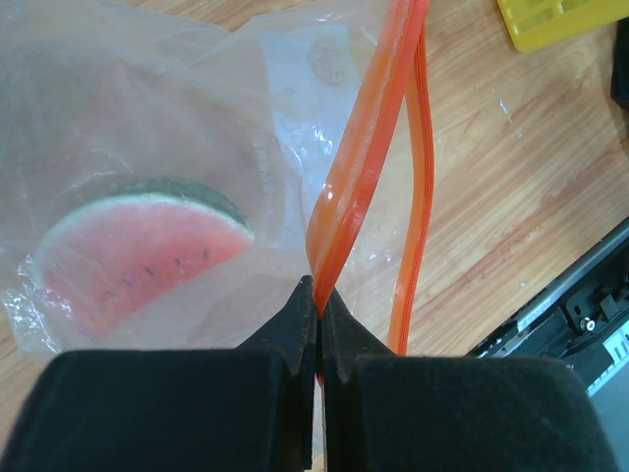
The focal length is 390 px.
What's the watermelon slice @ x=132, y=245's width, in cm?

8 cm

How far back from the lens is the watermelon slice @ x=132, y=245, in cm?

25 cm

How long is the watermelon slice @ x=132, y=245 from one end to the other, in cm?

14 cm

